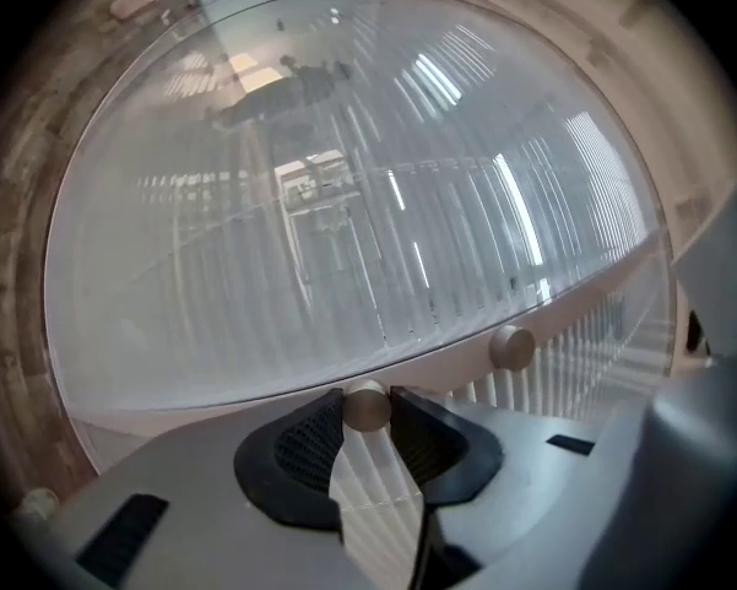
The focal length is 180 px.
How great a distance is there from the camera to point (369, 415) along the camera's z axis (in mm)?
92

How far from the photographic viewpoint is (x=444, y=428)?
2.40 inches

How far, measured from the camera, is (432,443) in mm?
64

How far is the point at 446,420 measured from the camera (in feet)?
0.206

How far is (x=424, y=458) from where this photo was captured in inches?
2.55
